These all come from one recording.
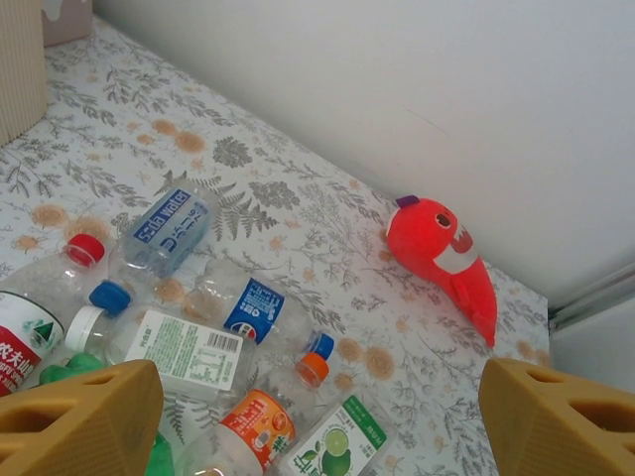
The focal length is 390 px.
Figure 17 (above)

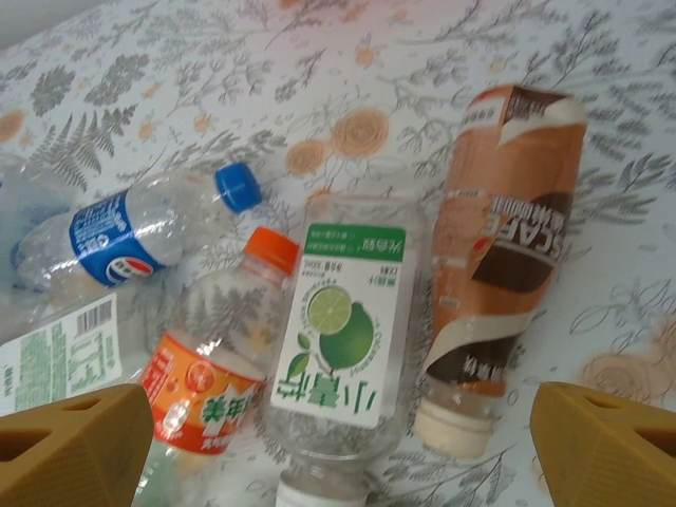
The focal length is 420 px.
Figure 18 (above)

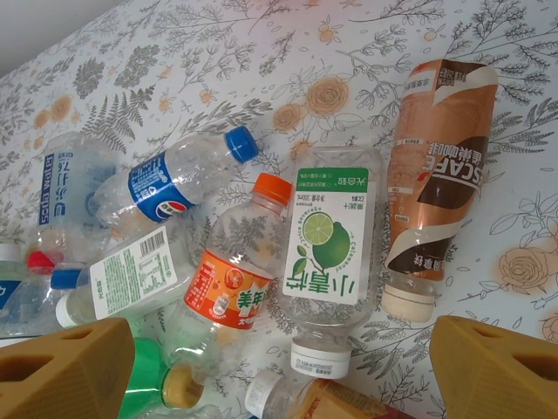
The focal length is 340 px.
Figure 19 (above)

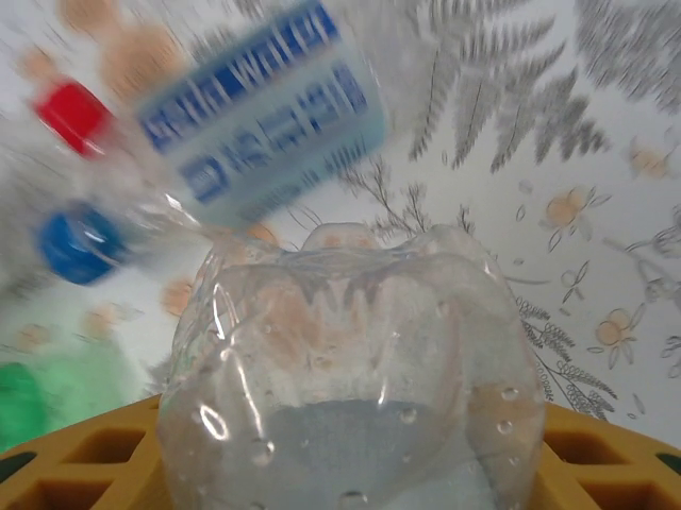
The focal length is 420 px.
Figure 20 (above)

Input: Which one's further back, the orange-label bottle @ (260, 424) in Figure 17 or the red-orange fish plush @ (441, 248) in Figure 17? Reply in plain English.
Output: The red-orange fish plush, I'd say.
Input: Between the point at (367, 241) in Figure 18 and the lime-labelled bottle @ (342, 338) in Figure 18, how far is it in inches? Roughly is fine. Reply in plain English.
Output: Estimated: 2 inches.
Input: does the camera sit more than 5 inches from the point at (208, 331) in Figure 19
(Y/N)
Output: Y
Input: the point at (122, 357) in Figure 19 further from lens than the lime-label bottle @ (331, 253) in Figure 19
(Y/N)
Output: N
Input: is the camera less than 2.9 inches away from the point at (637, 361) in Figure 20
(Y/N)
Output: N
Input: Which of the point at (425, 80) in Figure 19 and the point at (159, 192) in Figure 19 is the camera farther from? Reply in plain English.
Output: The point at (159, 192) in Figure 19 sits farther back.
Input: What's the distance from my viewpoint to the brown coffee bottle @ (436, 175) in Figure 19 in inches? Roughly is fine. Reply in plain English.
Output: Somewhere near 8 inches.
